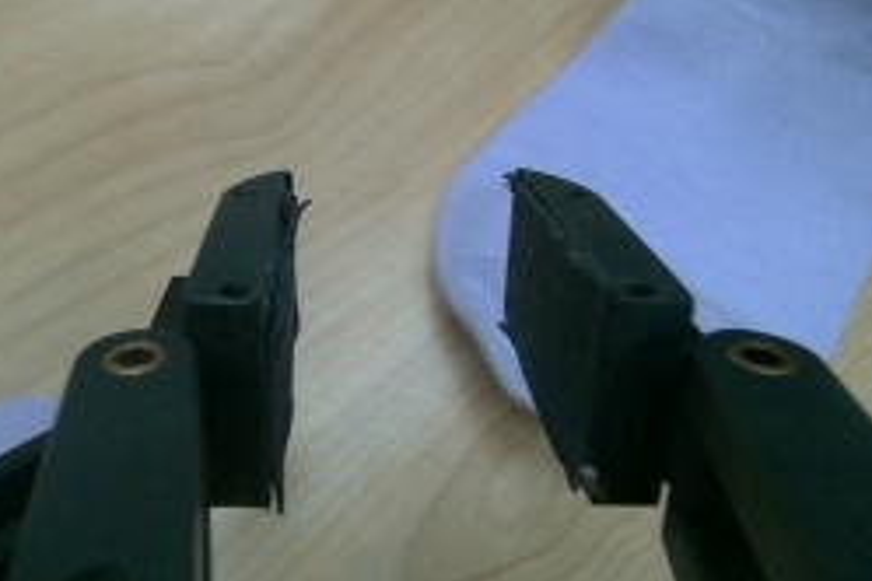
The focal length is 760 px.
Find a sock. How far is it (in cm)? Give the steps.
Pixel: (754, 113)
Edge pixels: (586, 54), (860, 283)
Size in pixels = sqrt((860 - 586)^2 + (283 - 54)^2) = 357 px
Physical size: about 8.1 cm
Distance from the camera = focal length * physical size / size in pixels = 760 * 8.1 / 357 = 17.2 cm
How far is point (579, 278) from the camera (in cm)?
8.1
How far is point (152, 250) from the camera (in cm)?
16.4
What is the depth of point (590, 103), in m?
0.188
